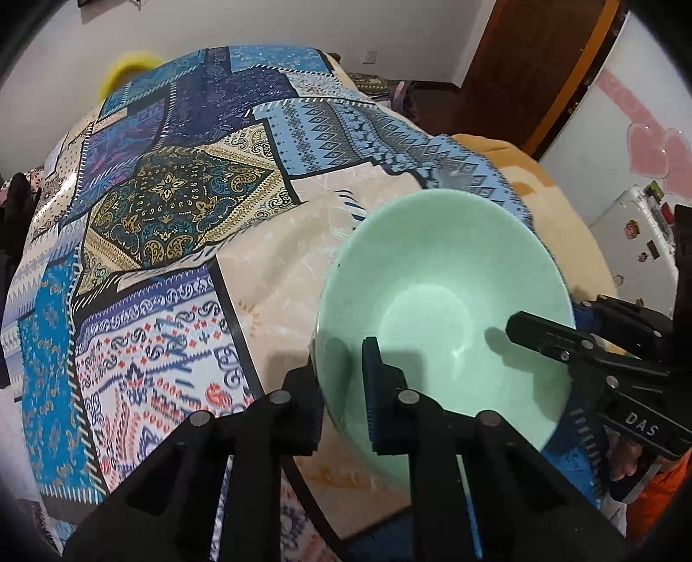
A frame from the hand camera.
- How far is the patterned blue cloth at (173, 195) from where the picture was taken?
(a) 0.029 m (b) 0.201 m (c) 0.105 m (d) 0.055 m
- b
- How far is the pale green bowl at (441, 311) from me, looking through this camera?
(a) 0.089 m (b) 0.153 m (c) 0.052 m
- b
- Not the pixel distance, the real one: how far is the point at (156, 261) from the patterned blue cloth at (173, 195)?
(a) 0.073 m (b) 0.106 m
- a
